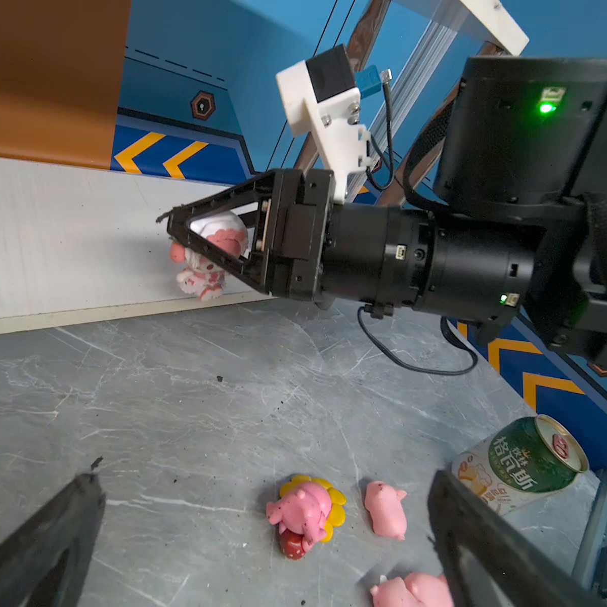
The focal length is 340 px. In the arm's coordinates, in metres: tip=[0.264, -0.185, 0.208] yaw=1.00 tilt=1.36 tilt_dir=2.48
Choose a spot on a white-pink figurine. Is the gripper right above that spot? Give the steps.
White-pink figurine: at (229, 241)
Spot straight below the gripper: below the image
Error right in the image ≈ -0.012 m
Error up in the image ≈ 0.148 m
Image right, in the arm's axes = (cos(yaw), sin(yaw)) = (cos(1.00), sin(1.00)) = (0.540, 0.841)
Image up, in the arm's axes = (-sin(yaw), cos(yaw)) = (-0.841, 0.540)
Move = error right · image right + error up · image up = -0.012 · (0.540, 0.841) + 0.148 · (-0.841, 0.540) = (-0.131, 0.070) m
New position = tip + move = (0.264, -0.185) + (-0.131, 0.070) = (0.133, -0.115) m
Length of the move = √((-0.131)² + 0.070²) = 0.149 m
Lined up (within 0.02 m)? 0.149 ≥ 0.02, so no
